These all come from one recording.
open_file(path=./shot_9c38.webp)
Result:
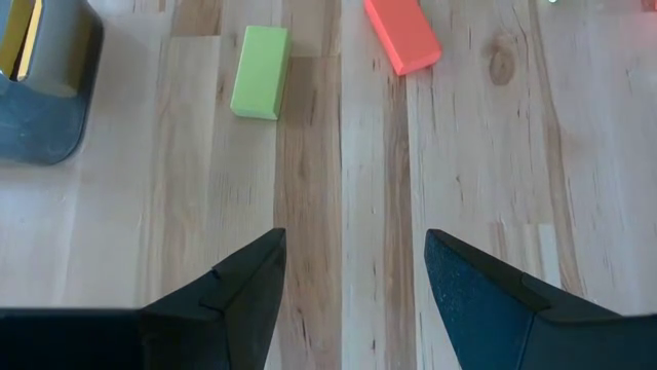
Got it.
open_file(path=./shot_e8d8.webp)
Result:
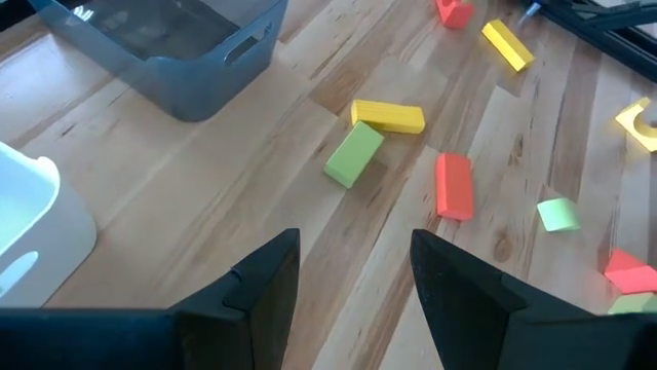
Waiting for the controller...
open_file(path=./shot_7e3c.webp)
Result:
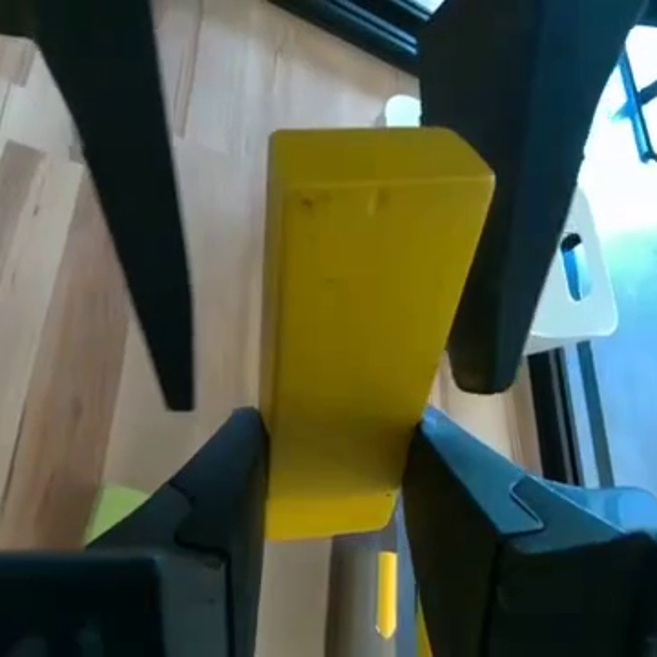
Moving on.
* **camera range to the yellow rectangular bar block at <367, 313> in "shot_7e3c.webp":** 81 mm
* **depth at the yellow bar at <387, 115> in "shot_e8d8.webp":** 322 mm
